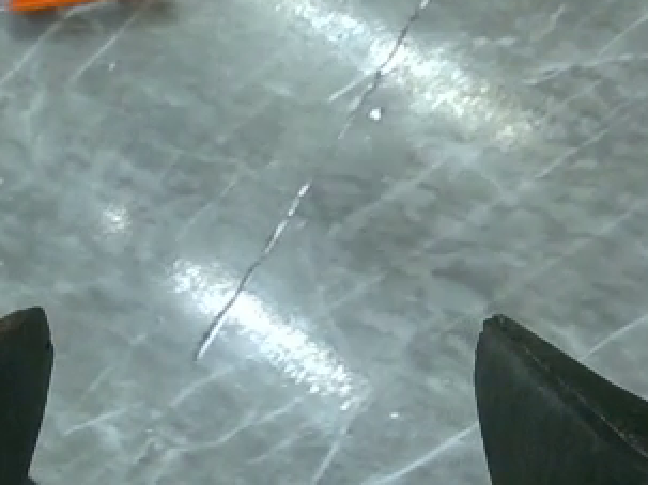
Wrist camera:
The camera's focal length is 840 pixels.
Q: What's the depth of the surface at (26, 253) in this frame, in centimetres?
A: about 44.2 cm
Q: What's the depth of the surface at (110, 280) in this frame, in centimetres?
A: about 42.7 cm
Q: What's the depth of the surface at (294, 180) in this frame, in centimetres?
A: about 39.9 cm
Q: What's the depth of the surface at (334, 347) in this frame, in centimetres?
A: about 39.1 cm
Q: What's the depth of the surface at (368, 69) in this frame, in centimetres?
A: about 39.0 cm
